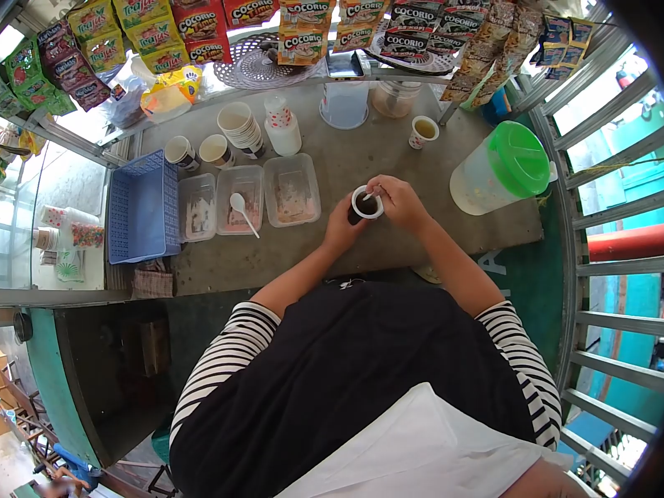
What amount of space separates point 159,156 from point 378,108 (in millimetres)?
610

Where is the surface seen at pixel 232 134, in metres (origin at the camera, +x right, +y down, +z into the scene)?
(-0.200, -0.239, 0.461)

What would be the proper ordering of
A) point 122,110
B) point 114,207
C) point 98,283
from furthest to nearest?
1. point 114,207
2. point 98,283
3. point 122,110

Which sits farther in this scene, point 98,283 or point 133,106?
point 98,283

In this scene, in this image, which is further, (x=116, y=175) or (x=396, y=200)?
(x=116, y=175)

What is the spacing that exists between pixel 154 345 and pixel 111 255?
1.01 metres

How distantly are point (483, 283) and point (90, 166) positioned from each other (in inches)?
43.17

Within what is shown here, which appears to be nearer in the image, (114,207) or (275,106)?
(275,106)

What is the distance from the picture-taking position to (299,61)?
0.32 meters

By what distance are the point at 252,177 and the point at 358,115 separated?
32.1 cm

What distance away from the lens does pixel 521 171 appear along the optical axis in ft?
1.20

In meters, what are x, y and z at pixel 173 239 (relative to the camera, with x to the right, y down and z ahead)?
(-0.383, -0.026, 0.536)

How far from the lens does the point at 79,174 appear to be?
1.646 ft

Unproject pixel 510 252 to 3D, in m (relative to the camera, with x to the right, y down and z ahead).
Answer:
(0.756, 0.010, 0.880)

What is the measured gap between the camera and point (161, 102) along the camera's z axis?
0.37 metres

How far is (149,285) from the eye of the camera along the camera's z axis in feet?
1.77

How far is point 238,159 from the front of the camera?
0.61 meters

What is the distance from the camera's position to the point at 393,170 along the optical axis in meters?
0.63

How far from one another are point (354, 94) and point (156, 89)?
17.60 inches

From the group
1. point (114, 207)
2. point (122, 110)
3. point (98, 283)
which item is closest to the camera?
point (122, 110)

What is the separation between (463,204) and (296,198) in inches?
16.68

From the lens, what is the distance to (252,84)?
1.379 feet

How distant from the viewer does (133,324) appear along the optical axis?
110.7cm
